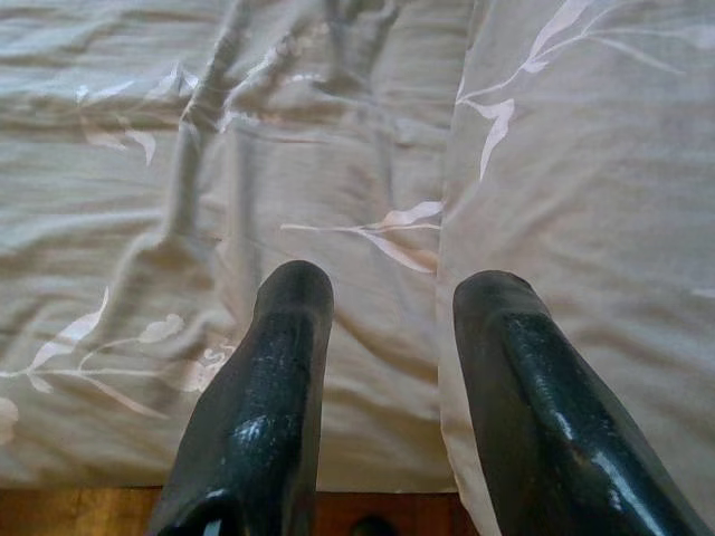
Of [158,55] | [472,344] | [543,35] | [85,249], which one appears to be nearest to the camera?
[472,344]

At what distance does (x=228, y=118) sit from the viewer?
383mm

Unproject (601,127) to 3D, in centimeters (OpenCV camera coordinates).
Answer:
(13.5, -7.7, 24.6)

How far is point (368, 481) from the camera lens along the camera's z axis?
325 millimetres

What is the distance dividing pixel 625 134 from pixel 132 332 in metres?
0.34

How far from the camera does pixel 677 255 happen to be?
21.6cm

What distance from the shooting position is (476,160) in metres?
0.33

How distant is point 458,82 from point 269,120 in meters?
0.17

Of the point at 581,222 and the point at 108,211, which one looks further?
the point at 108,211

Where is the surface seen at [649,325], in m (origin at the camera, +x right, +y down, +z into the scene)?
(0.137, 0.027, 0.209)

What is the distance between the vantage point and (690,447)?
196 millimetres

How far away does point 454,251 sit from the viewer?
1.055 feet

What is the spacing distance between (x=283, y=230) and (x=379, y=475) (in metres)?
0.19

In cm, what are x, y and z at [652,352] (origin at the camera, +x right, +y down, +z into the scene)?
(13.7, 3.9, 20.6)

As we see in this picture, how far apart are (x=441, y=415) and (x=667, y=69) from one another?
0.24 meters

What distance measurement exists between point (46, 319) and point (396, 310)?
25.6cm

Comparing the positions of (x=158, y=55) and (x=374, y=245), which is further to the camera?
(x=158, y=55)

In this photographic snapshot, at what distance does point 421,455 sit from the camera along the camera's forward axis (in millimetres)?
316

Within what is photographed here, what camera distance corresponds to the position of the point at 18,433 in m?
0.32

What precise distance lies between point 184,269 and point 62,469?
0.535 feet

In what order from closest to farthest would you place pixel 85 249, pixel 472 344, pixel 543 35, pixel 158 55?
pixel 472 344
pixel 543 35
pixel 85 249
pixel 158 55

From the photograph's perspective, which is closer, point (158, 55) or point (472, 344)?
point (472, 344)

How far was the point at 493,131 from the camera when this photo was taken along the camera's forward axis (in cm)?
31.9
